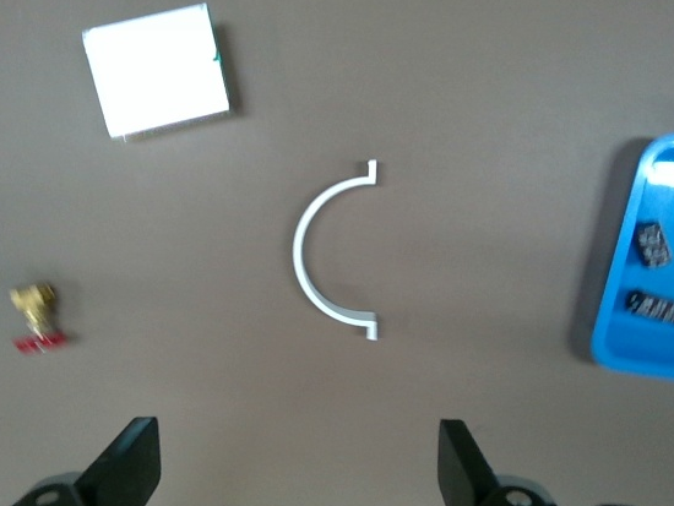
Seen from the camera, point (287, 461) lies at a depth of 588 millimeters.
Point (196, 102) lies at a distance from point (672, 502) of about 748 millimeters.
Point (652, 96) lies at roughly 520 millimeters from the camera.
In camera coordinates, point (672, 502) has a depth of 600 millimeters.
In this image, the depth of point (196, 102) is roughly 483 millimeters.
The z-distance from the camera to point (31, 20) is 505 millimeters.
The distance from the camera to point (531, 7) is 505 millimeters.
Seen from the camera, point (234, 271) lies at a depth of 548 millimeters.
